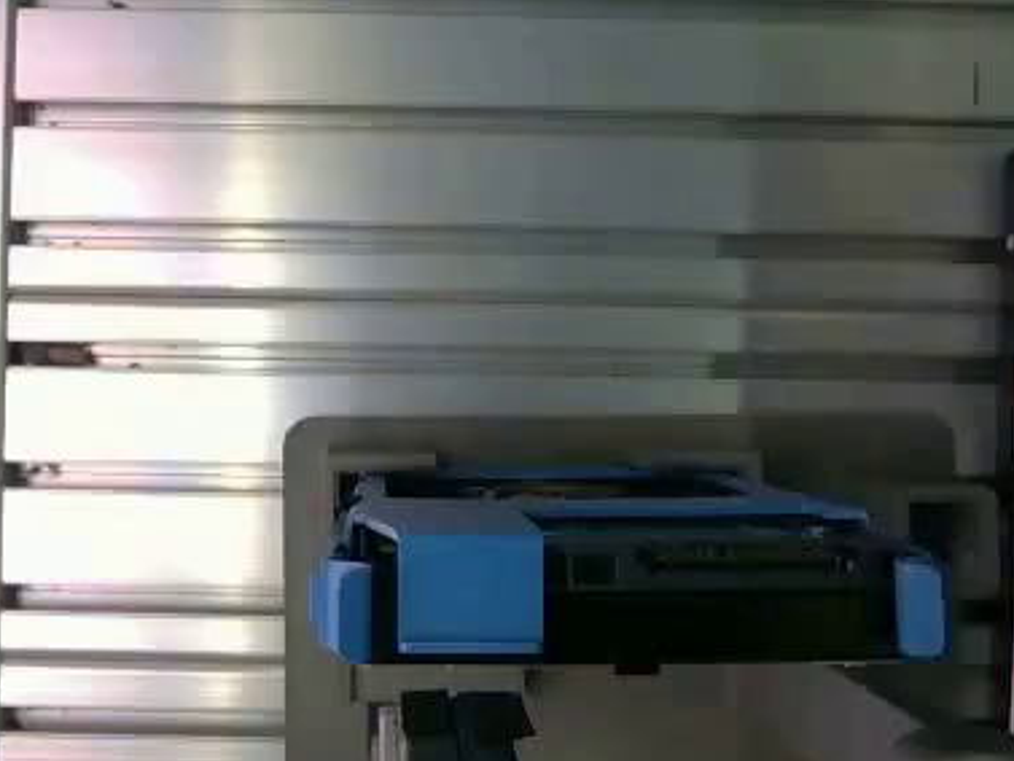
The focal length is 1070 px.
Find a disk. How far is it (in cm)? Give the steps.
Pixel: (622, 576)
Opposite edges: (321, 564), (948, 572)
Size in pixels = sqrt((948 - 321)**2 + (572 - 564)**2) = 627 px
Actual size ~ 11.1 cm
Depth = focal length * actual size / size in pixels = 1070 * 11.1 / 627 = 18.9 cm
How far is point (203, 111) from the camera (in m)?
0.358
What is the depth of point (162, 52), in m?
0.358
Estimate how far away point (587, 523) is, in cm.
21.4
